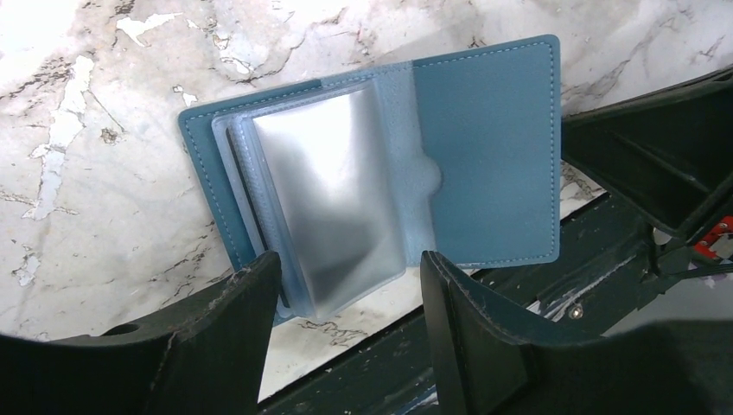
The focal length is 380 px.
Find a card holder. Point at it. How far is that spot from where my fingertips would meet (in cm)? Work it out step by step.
Where the fingertips would meet: at (351, 259), depth: about 14.9 cm
Card holder: at (370, 166), depth: about 16.3 cm
Ahead = object depth - fingertip depth = 16.3 - 14.9 = 1.4 cm
Right of the fingertips: about 0.7 cm
Down from the fingertips: about -3.9 cm
Total distance = sqrt(ahead^2 + right^2 + down^2) = sqrt(1.4^2 + 0.7^2 + (-3.9)^2) = 4.2 cm
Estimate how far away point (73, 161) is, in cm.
13.2
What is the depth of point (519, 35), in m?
0.191
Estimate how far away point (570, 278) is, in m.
0.271
